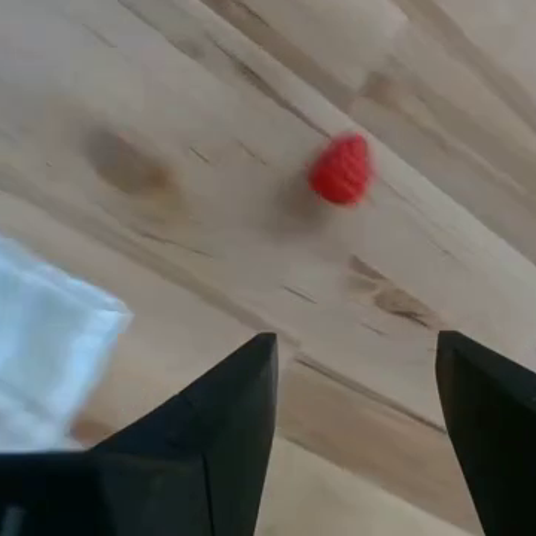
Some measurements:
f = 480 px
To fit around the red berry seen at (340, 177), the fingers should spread 2.3 cm.
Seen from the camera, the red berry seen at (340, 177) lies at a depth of 18.0 cm.
